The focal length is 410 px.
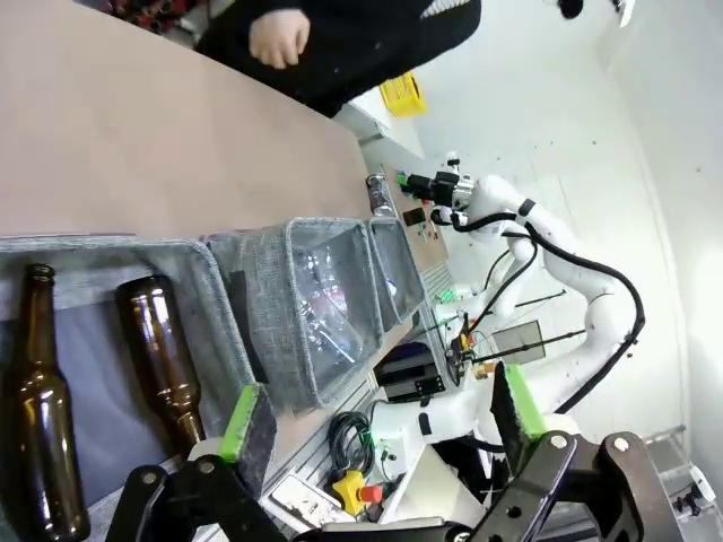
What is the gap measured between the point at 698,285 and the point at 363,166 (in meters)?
2.86

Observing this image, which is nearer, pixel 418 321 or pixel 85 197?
pixel 85 197

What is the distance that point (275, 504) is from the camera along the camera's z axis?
0.59 meters

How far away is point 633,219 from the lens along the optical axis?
2.90 m

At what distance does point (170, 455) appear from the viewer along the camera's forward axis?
0.33 meters

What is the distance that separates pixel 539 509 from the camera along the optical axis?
73 millimetres

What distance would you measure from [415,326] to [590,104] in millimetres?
2550

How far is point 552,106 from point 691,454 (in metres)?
3.52

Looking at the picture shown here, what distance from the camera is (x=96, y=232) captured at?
12.85 inches

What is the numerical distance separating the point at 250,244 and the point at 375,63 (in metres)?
0.64

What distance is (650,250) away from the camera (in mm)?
2862

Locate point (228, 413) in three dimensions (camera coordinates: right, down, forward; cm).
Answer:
(-13.4, 13.7, 38.3)

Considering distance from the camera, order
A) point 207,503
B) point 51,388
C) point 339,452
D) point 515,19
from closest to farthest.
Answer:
point 207,503 → point 51,388 → point 339,452 → point 515,19

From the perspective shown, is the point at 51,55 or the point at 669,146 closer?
the point at 51,55

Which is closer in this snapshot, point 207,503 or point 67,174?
point 207,503

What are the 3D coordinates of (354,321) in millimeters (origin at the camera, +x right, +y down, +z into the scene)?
(-13, 76, 711)

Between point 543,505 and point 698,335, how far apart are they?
12.011ft

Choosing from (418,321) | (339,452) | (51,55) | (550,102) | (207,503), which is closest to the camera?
(207,503)

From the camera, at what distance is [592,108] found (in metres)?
2.91

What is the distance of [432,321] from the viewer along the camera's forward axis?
205.2cm

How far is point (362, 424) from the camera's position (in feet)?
3.03

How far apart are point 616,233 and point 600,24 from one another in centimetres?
173.5

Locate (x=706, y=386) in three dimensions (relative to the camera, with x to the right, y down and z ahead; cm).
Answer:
(288.0, 91.2, 245.3)
